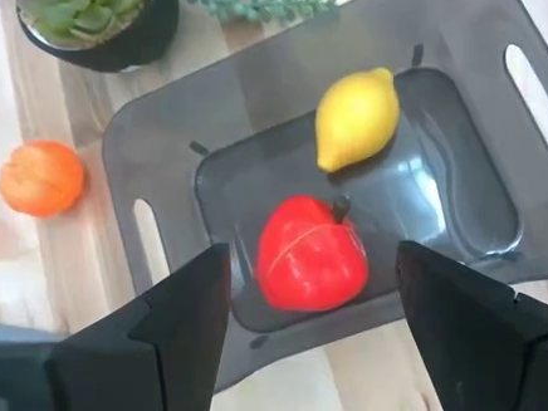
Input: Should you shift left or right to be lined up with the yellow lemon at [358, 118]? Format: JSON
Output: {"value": "right"}
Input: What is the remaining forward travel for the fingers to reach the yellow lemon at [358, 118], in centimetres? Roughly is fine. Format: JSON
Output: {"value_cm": 12}
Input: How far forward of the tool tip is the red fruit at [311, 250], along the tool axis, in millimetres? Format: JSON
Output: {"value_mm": 75}
